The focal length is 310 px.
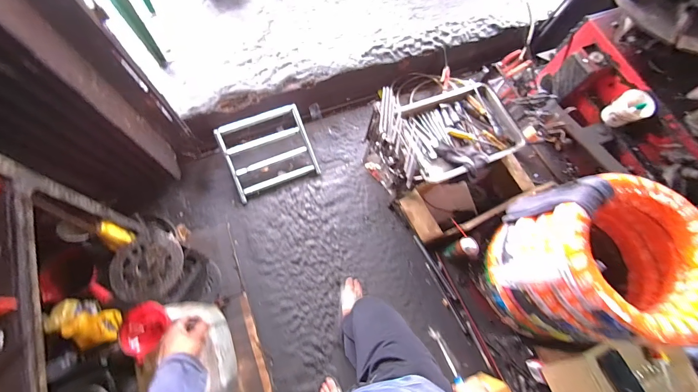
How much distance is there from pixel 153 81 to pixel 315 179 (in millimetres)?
894

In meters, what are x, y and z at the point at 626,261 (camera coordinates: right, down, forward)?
(0.975, 0.229, 1.087)

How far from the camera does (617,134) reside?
1379mm

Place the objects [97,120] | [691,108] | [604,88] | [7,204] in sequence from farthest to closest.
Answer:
1. [604,88]
2. [691,108]
3. [97,120]
4. [7,204]

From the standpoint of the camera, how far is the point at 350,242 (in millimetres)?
1494

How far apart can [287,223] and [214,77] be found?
825mm

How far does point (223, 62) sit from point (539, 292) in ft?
5.582

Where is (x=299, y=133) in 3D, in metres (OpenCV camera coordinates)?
(-0.251, -0.318, 1.572)

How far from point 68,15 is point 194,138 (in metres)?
0.713

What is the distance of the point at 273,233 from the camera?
57.71 inches

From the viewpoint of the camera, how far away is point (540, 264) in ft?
3.117

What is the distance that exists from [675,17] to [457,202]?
1.013 meters

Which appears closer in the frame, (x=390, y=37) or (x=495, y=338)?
(x=495, y=338)

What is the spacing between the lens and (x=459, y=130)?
1.275 meters

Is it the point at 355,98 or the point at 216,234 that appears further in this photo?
the point at 355,98

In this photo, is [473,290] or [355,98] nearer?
[473,290]

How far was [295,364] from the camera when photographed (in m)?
1.298

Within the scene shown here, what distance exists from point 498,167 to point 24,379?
63.28 inches

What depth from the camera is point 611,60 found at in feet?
4.372

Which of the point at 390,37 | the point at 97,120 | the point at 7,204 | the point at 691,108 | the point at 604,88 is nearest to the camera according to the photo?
the point at 7,204

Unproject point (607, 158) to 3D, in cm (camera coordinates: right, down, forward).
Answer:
(109.1, -15.9, 130.7)

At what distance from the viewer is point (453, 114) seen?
4.283ft

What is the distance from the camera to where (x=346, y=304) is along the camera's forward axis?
1.334 metres
